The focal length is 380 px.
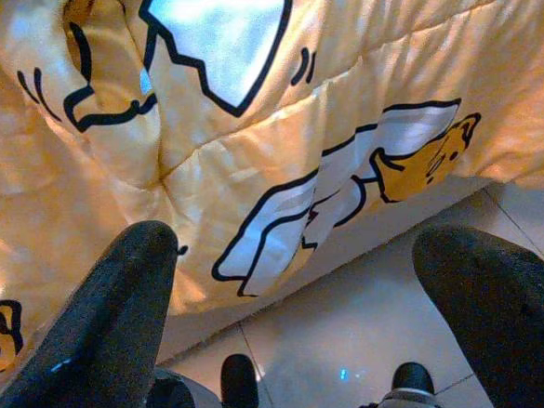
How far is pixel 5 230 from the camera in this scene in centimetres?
24.8

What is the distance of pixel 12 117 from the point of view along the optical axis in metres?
0.223

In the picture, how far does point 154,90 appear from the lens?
0.732 feet

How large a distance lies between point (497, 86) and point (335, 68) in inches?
8.65

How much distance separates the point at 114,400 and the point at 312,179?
23.9 centimetres

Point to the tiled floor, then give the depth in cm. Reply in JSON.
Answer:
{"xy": [366, 320], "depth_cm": 68.2}

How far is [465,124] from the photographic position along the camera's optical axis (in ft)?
1.305

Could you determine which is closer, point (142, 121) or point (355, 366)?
point (142, 121)

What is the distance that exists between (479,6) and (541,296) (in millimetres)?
305

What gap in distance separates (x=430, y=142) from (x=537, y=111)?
0.422 feet

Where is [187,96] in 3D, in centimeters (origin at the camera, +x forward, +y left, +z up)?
(23.5, 5.3, 6.7)

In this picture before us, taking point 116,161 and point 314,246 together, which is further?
point 314,246

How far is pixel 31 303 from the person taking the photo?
0.883 ft

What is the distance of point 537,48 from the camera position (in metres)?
0.348

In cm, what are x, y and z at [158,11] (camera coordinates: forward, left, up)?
(22.7, 6.9, 11.6)

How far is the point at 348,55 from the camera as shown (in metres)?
0.254

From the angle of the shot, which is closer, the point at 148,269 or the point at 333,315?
the point at 148,269

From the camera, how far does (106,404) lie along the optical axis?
61 mm
